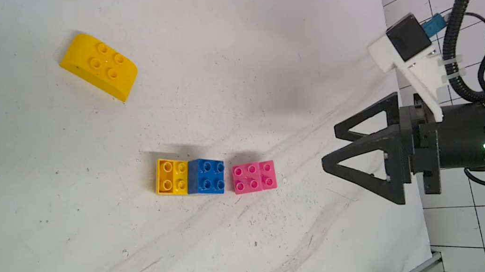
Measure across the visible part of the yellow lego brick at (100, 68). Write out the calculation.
Physical size: about 3.5 cm
Edge pixels: (92, 84), (111, 49)
Size in the image = sqrt((111 - 92)^2 + (84 - 49)^2) = 40 px
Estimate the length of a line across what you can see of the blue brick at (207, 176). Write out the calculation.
Physical size: about 3.6 cm
Edge pixels: (188, 176), (223, 176)
Size in the image = 223 - 188 = 35 px
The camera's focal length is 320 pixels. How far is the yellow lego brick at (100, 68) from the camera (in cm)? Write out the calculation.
Distance from the camera = focal length * physical size / size in the image = 320 * 3.5 / 40 = 28.0 cm
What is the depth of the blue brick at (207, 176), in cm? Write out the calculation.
Distance from the camera = focal length * physical size / size in the image = 320 * 3.6 / 35 = 32.9 cm
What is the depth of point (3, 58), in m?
0.252
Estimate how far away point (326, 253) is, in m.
0.470
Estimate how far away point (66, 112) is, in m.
0.275
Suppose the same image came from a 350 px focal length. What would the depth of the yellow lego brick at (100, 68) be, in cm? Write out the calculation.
Distance from the camera = focal length * physical size / size in the image = 350 * 3.5 / 40 = 30.6 cm
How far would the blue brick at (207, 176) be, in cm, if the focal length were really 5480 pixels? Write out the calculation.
Distance from the camera = focal length * physical size / size in the image = 5480 * 3.6 / 35 = 563.7 cm
